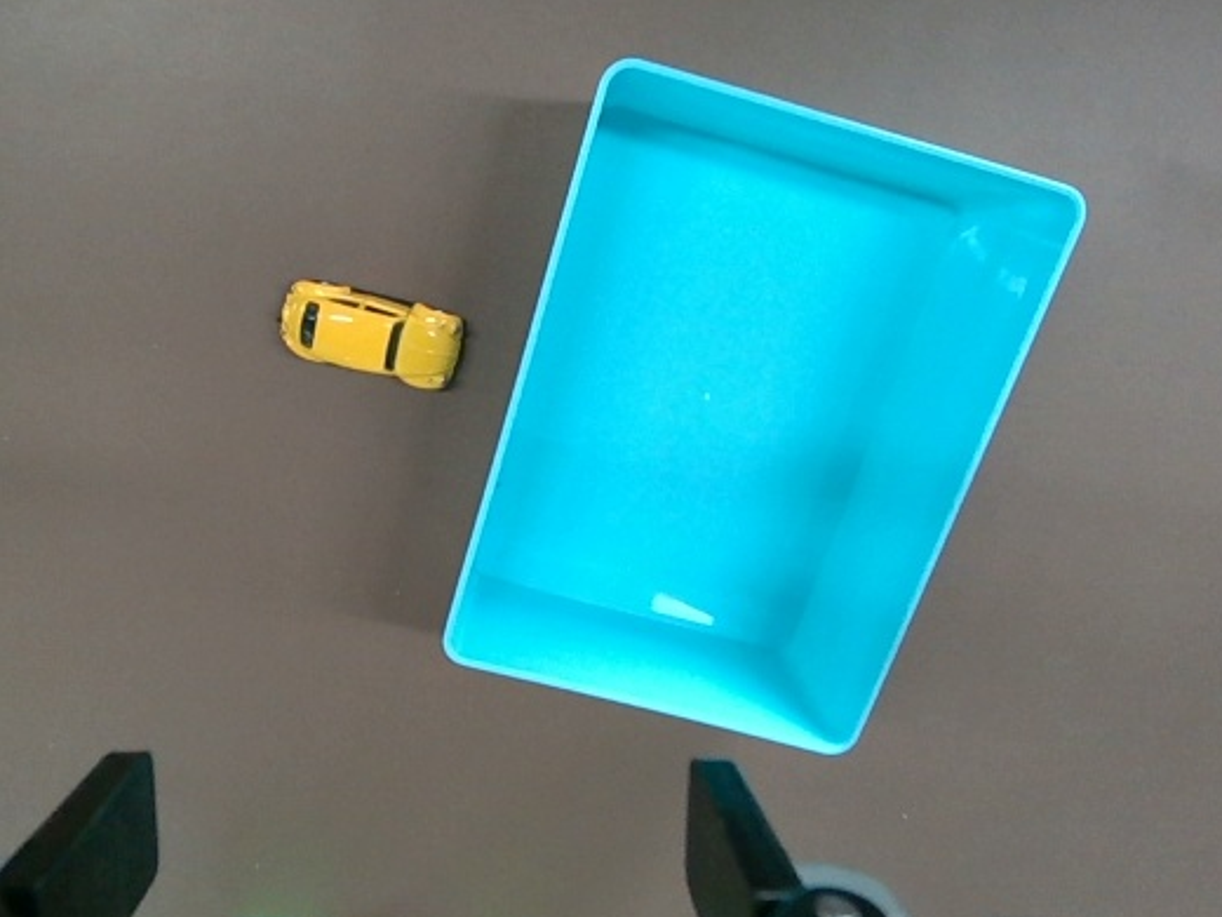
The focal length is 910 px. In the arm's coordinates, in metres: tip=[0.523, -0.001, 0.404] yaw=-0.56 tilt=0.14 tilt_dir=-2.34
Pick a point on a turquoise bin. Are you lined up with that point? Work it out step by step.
Turquoise bin: at (795, 302)
Spot straight below the gripper: (483, 380)
Gap right in the image ≈ 0.185 m
Gap up in the image ≈ 0.045 m
Image right, in the arm's axes = (cos(yaw), sin(yaw)) = (cos(-0.56), sin(-0.56)) = (0.847, -0.531)
Image up, in the arm's axes = (-sin(yaw), cos(yaw)) = (0.531, 0.847)
Move = gap right * image right + gap up * image up = 0.185 * (0.847, -0.531) + 0.045 * (0.531, 0.847) = (0.181, -0.060) m
Goal = tip + move = (0.523, -0.001) + (0.181, -0.060) = (0.704, -0.061) m
Distance to move = sqrt(0.181^2 + (-0.060)^2) = 0.191 m
Lined up (within 0.02 m)? 0.191 >= 0.02, so no
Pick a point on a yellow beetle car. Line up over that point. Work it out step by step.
Yellow beetle car: at (334, 325)
Spot straight below the gripper: (483, 380)
Gap right in the image ≈ -0.084 m
Gap up in the image ≈ 0.037 m
Image right, in the arm's axes = (cos(yaw), sin(yaw)) = (cos(-0.56), sin(-0.56)) = (0.847, -0.531)
Image up, in the arm's axes = (-sin(yaw), cos(yaw)) = (0.531, 0.847)
Move = gap right * image right + gap up * image up = -0.084 * (0.847, -0.531) + 0.037 * (0.531, 0.847) = (-0.052, 0.076) m
Goal = tip + move = (0.523, -0.001) + (-0.052, 0.076) = (0.471, 0.075) m
Distance to move = sqrt((-0.052)^2 + 0.076^2) = 0.092 m
Lined up already (within 0.02 m)? 0.092 >= 0.02, so no
